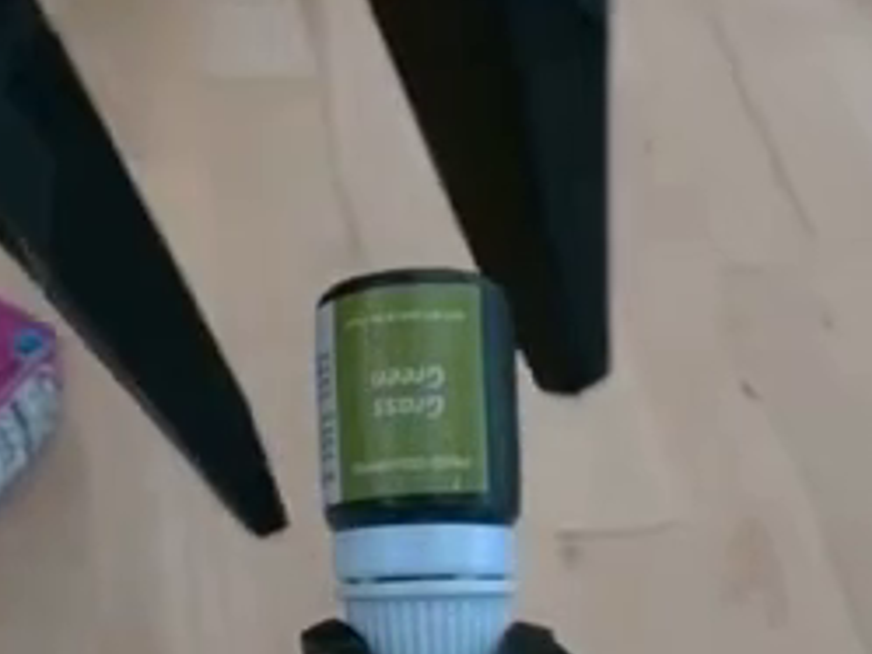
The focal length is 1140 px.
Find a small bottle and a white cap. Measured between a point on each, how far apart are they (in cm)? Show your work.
Small bottle: pixel (414, 323), depth ≈ 10.3 cm
White cap: pixel (428, 582), depth ≈ 10.0 cm
Difference across the image ≈ 2.3 cm
Depth difference = 10.3 - 10.0 = 0.3 cm
Total distance = √(difference across the image² + depth difference²) = √(2.3² + 0.3²) = 2.3 cm
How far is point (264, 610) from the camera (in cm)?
31.7
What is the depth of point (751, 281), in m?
0.414
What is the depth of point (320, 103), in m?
0.415
